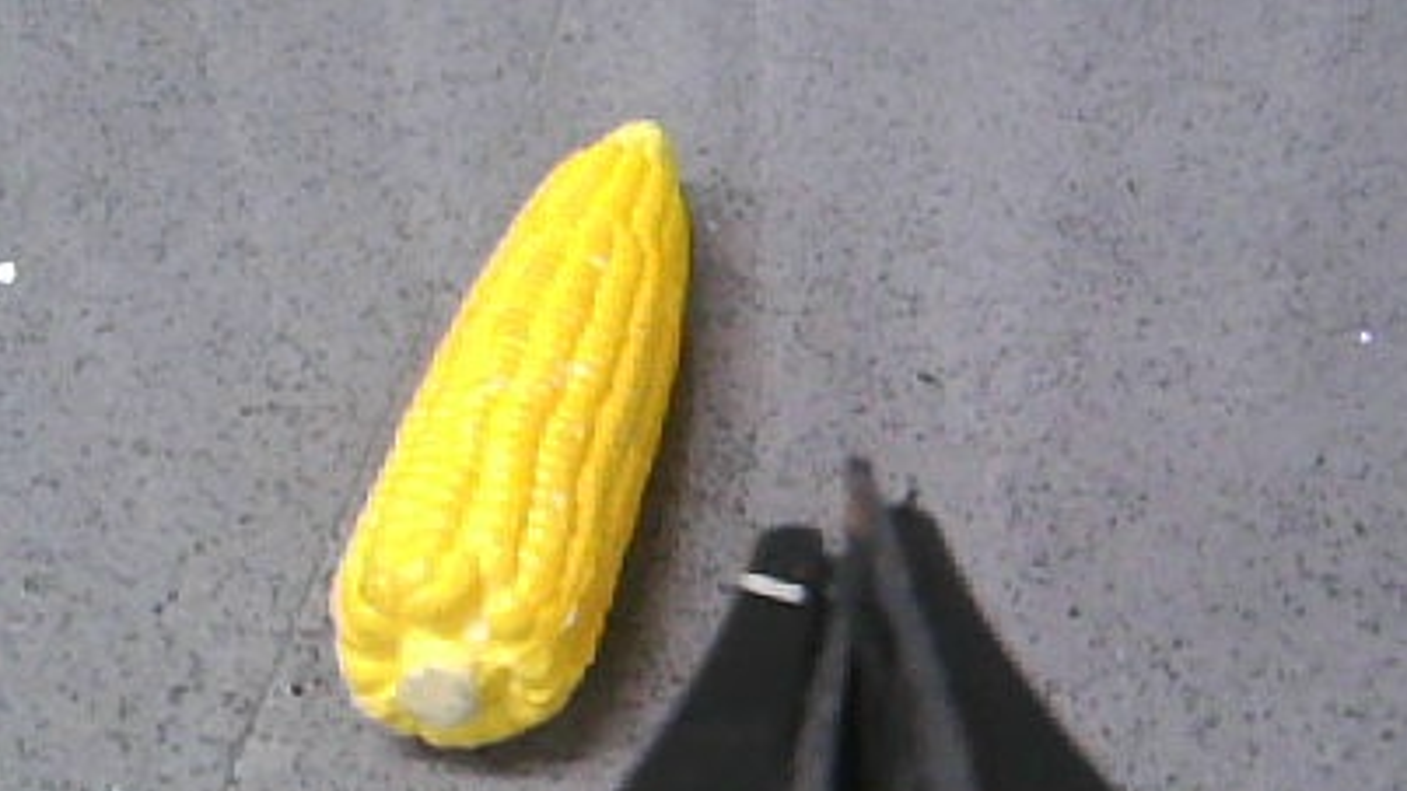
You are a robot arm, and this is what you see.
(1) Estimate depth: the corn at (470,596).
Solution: It's about 29.4 cm away.
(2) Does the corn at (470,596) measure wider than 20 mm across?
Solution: yes
